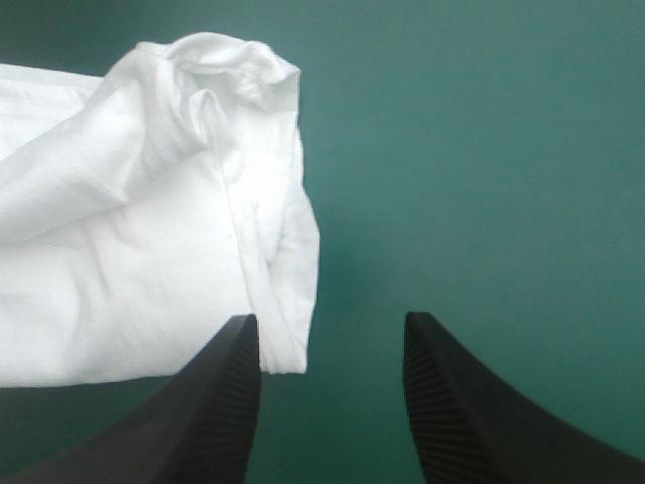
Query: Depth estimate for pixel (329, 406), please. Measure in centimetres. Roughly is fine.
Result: The camera sees pixel (329, 406) at a depth of 26 cm.
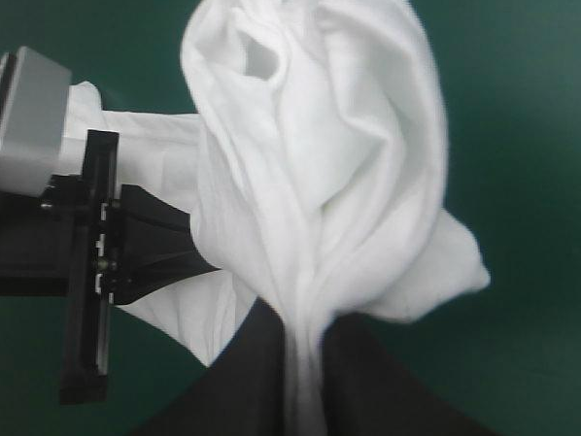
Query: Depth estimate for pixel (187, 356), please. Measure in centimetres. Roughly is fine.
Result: The camera sees pixel (187, 356) at a depth of 34 cm.
